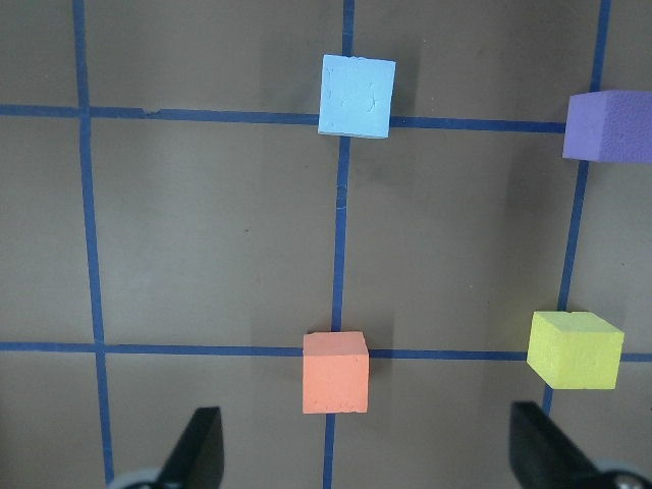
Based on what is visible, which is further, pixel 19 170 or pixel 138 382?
pixel 138 382

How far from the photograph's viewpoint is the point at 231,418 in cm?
51.0

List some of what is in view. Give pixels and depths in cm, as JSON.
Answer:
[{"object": "orange foam cube", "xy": [335, 372], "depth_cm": 43.7}]

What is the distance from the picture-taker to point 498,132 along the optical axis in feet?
1.491

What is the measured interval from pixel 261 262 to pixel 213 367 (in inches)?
4.92

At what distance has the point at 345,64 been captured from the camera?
38.2cm

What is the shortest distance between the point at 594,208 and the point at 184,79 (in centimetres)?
41.6

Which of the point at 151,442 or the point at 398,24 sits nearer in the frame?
the point at 398,24

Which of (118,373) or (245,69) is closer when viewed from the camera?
(245,69)

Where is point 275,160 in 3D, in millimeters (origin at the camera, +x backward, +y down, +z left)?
(-454, -81, 50)

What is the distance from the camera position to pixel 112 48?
42.8 centimetres

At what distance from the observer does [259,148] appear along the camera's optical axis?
45.1 cm

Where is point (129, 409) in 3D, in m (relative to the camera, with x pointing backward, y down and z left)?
(-0.505, 0.175, 0.211)

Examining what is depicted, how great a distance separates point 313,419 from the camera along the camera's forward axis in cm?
51.3

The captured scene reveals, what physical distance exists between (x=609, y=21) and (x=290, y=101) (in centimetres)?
30.4

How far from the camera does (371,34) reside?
1.418 ft

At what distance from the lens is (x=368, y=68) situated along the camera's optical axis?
38.3 cm

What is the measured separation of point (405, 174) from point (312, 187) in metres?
0.092
